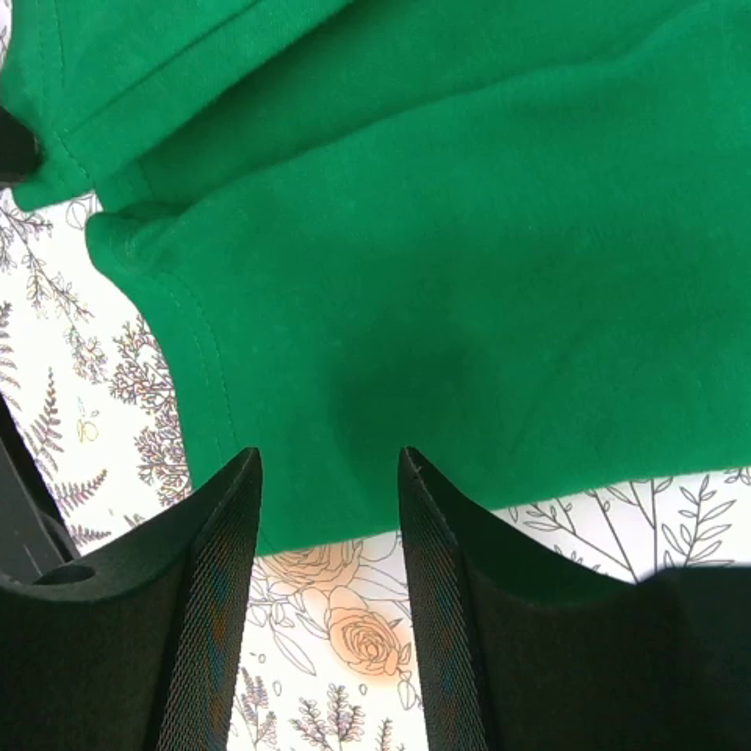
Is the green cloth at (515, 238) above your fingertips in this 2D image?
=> Yes.
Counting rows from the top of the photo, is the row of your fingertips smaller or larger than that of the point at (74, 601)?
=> Smaller.
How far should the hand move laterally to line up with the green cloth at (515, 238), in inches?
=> Right: 1.7 inches.
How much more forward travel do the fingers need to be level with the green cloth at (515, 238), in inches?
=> Approximately 1.4 inches.
